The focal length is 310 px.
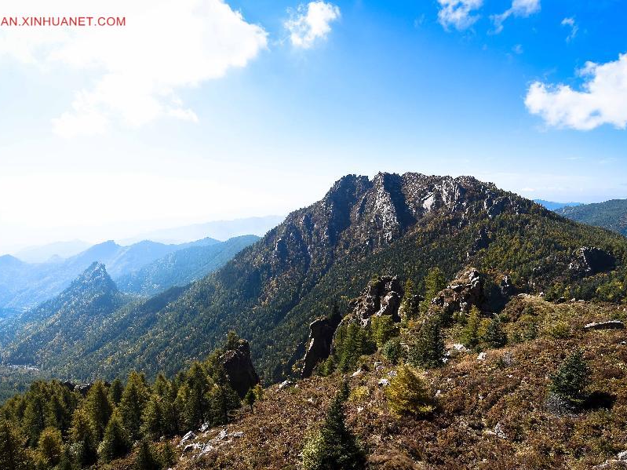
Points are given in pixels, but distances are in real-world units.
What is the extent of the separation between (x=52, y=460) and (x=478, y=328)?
90.1 meters

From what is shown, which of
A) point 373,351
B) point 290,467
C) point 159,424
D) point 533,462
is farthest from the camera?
point 373,351

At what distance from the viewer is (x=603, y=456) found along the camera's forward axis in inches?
883

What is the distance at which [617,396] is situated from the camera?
28.4 metres

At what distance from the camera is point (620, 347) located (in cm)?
3663

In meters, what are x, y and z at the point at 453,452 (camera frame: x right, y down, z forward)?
(11.80, 18.41, 26.60)

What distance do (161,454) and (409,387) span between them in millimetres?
36304

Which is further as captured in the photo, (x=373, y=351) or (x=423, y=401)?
(x=373, y=351)

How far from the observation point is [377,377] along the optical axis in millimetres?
49877

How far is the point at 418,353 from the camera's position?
49238 mm

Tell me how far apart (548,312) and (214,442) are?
210ft

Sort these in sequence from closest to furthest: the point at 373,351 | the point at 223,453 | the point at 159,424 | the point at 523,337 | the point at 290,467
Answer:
the point at 290,467 < the point at 223,453 < the point at 523,337 < the point at 159,424 < the point at 373,351

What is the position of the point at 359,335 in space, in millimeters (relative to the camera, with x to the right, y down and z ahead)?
(11424, 25720, 79459)

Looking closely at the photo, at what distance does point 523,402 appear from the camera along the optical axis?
30.9 m

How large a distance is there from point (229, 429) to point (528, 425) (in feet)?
136

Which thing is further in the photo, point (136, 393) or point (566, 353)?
point (136, 393)

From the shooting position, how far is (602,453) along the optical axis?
22.7 meters

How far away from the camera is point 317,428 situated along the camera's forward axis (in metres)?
33.9

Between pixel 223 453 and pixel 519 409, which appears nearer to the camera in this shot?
pixel 519 409

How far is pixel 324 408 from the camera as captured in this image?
4286cm

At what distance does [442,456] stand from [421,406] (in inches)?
229

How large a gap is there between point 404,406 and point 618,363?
22.7 meters

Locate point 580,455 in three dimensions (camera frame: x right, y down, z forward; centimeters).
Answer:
(1963, 1632, 2353)
